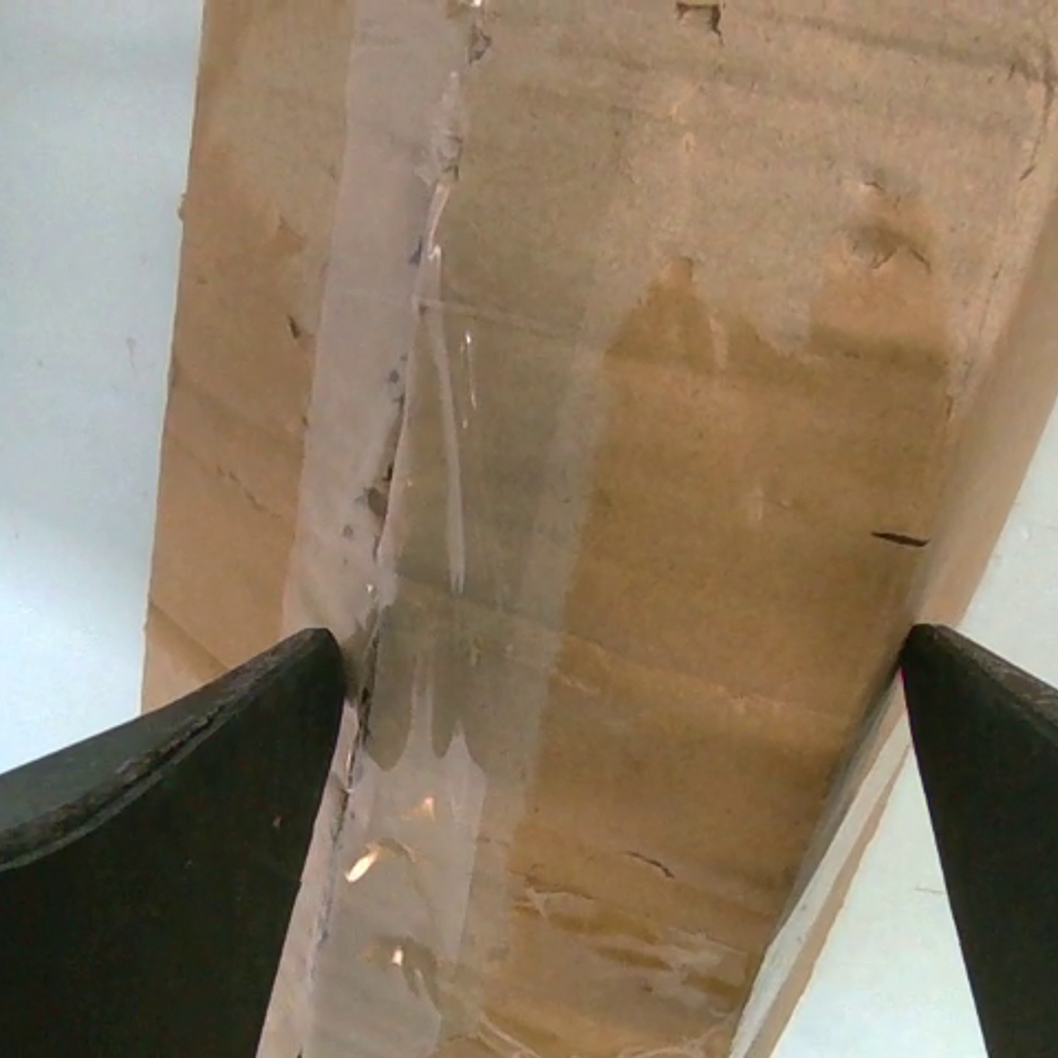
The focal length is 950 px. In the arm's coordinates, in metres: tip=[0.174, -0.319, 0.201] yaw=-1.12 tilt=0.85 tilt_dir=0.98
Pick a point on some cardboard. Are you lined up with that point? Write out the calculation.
Cardboard: at (642, 265)
Where the gripper would land, going straight down: (623, 643)
Error right in the image ~ 0.014 m
Error up in the image ~ 0.056 m
Image right, in the arm's axes = (cos(yaw), sin(yaw)) = (cos(-1.12), sin(-1.12)) = (0.436, -0.900)
Image up, in the arm's axes = (-sin(yaw), cos(yaw)) = (0.900, 0.436)
Move = error right * image right + error up * image up = 0.014 * (0.436, -0.900) + 0.056 * (0.900, 0.436) = (0.057, 0.012) m
New position = tip + move = (0.174, -0.319) + (0.057, 0.012) = (0.231, -0.307) m
Distance to move = sqrt(0.057**2 + 0.012**2) = 0.058 m
Lined up (within 0.02 m)? 0.058 >= 0.02, so no
